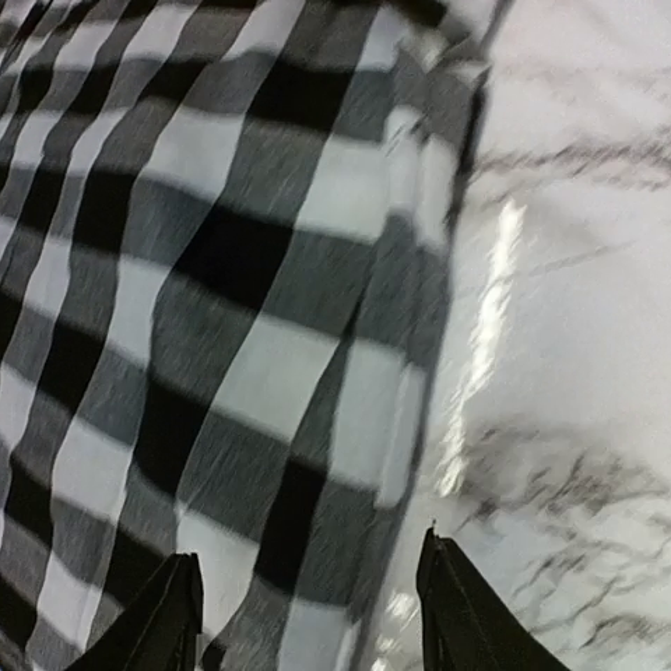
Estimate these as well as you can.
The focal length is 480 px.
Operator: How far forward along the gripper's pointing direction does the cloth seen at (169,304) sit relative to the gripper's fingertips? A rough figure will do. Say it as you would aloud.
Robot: Ten centimetres
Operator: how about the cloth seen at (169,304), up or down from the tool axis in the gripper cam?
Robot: Up
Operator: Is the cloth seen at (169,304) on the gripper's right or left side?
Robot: Left
